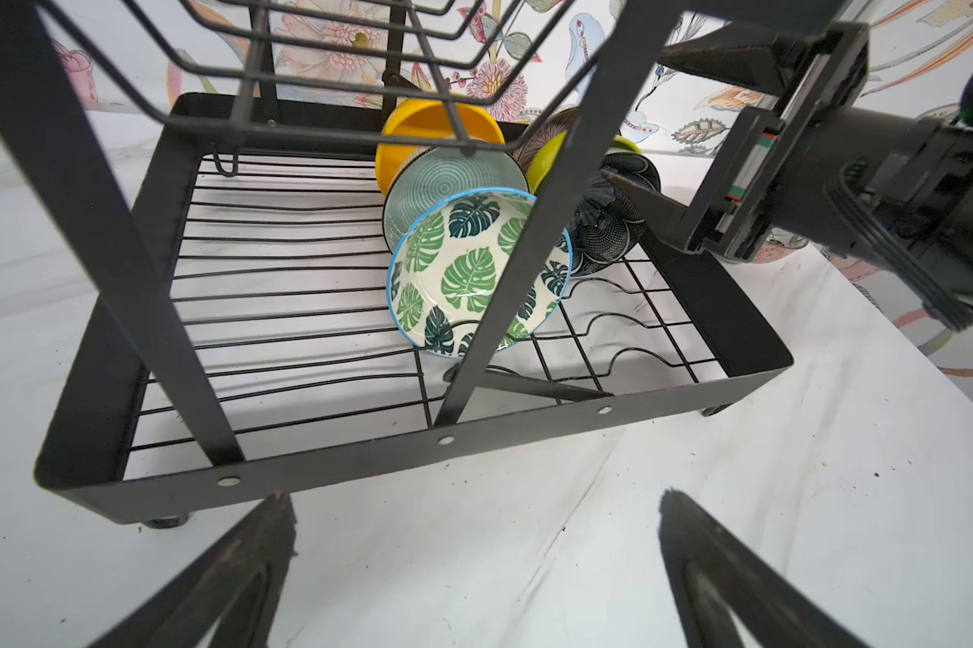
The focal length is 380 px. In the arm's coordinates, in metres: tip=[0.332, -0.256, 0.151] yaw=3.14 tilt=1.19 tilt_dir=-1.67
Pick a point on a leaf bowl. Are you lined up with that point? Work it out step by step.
Leaf bowl: pixel (451, 257)
Spot straight below the gripper: (411, 592)
Gap right in the picture ≈ 0.005 m
Gap up in the picture ≈ 0.182 m
Picture right, in the arm's axes = (cos(yaw), sin(yaw)) = (cos(3.14), sin(3.14)) = (-1.000, 0.002)
Picture up, in the arm's axes = (-sin(yaw), cos(yaw)) = (-0.002, -1.000)
Move = gap right * picture right + gap up * picture up = 0.005 * (-1.000, 0.002) + 0.182 * (-0.002, -1.000) = (-0.005, -0.182) m
Goal = tip + move = (0.332, -0.256) + (-0.005, -0.182) = (0.327, -0.438) m
Length of the move = sqrt((-0.005)^2 + (-0.182)^2) = 0.182 m
Lined up (within 0.02 m)? 0.182 >= 0.02, so no
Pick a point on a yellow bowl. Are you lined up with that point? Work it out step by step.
Yellow bowl: pixel (417, 118)
Spot straight below the gripper: (411, 592)
Gap right in the picture ≈ -0.033 m
Gap up in the picture ≈ 0.260 m
Picture right, in the arm's axes = (cos(yaw), sin(yaw)) = (cos(3.14), sin(3.14)) = (-1.000, 0.002)
Picture up, in the arm's axes = (-sin(yaw), cos(yaw)) = (-0.002, -1.000)
Move = gap right * picture right + gap up * picture up = -0.033 * (-1.000, 0.002) + 0.260 * (-0.002, -1.000) = (0.032, -0.260) m
Goal = tip + move = (0.332, -0.256) + (0.032, -0.260) = (0.364, -0.516) m
Length of the move = sqrt(0.032^2 + (-0.260)^2) = 0.262 m
Lined up (within 0.02 m)? 0.262 >= 0.02, so no
